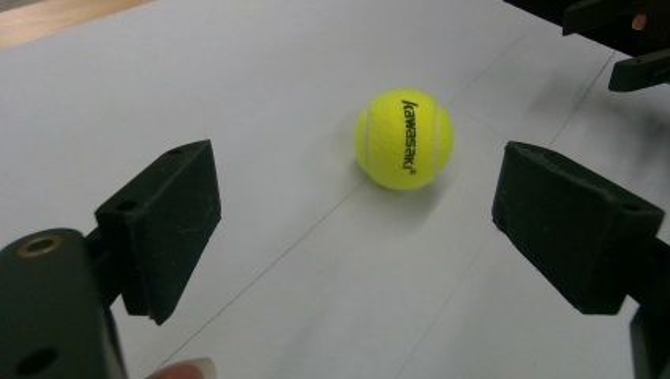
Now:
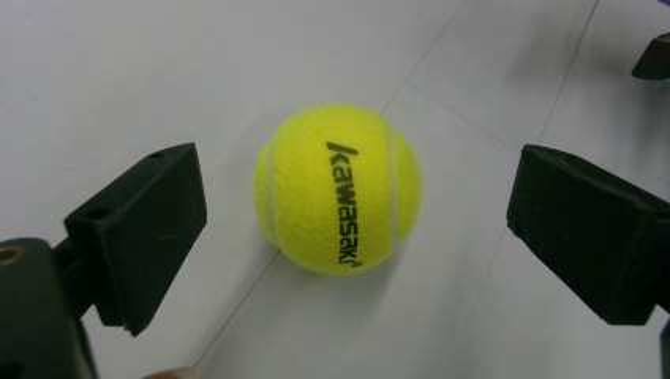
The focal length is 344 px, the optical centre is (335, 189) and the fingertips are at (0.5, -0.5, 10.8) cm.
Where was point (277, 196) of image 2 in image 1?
[372, 126]
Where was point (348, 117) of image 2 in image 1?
[413, 92]
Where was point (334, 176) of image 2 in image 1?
[405, 114]
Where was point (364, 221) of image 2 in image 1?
[419, 140]
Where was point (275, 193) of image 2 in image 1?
[371, 125]
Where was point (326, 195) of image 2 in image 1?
[400, 123]
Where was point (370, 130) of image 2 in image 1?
[425, 97]
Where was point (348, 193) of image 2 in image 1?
[412, 123]
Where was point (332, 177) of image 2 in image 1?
[404, 115]
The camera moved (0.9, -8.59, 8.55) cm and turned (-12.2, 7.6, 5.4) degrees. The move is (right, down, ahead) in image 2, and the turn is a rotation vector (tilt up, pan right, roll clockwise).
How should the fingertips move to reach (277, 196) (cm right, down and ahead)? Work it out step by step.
In image 1: (372, 126)
Lens distortion: small
With the camera's turn undone = (372, 126) rotated by (12.2, -7.6, -5.4) degrees = (317, 45)
Parallax in y = 45 - 196 = -151 px
Pixels from centre = 45 - 189 = -144 px
Depth = (focal length * move down - pixels from centre * move ahead) / parallax = (344 * (-8.59) - (-144) * 8.55) / (-151) = (-2954.96 - (-1231.2)) / (-151) = -1723.76 / (-151) = 11.4 cm
Right of the camera = (x - centre x) * depth / focal length = (277 - 335) * 11.4 / 344 = -1.9 cm
Down from the camera = (y - centre y) * depth / focal length = (196 - 189) * 11.4 / 344 = 0.2 cm
Offset = (right, down, depth) - fingertips = (-1.9, 0.2, 11.4) - (0.5, -0.5, 10.8) = (-2.4, 0.7, 0.6) cm
Between the fingers? maybe
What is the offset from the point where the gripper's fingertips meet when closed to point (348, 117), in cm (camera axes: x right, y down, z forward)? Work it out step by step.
In image 1: (413, 92)
Lens distortion: small
With the camera's turn undone = (413, 92) rotated by (12.2, -7.6, -5.4) degrees = (357, 4)
Parallax in y = 4 - 117 = -113 px
Pixels from centre = 4 - 189 = -185 px
Depth = (focal length * move down - pixels from centre * move ahead) / parallax = (344 * (-8.59) - (-185) * 8.55) / (-113) = (-2954.96 - (-1581.75)) / (-113) = -1373.21 / (-113) = 12.2 cm
Right of the camera = (x - centre x) * depth / focal length = (348 - 335) * 12.2 / 344 = 0.5 cm
Down from the camera = (y - centre y) * depth / focal length = (117 - 189) * 12.2 / 344 = -2.6 cm
Offset = (right, down, depth) - fingertips = (0.5, -2.6, 12.2) - (0.5, -0.5, 10.8) = (0.0, -2.1, 1.4) cm
Between the fingers? no
